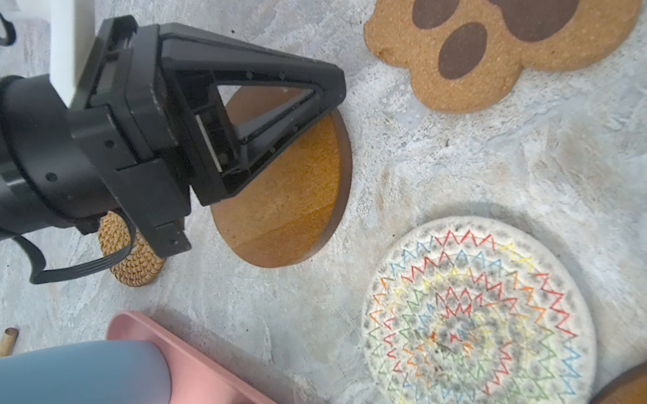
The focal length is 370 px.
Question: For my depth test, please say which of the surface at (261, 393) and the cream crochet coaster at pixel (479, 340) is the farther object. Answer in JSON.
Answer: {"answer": "surface at (261, 393)"}

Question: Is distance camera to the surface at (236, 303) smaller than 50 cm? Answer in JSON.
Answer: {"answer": true}

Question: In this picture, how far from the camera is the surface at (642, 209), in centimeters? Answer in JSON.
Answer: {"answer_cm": 12.6}

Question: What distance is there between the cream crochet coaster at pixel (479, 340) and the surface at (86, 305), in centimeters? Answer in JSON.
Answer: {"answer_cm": 38.3}

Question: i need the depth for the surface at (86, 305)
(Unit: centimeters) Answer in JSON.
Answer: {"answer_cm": 39.6}

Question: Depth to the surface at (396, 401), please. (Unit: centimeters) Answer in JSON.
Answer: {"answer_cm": 17.7}

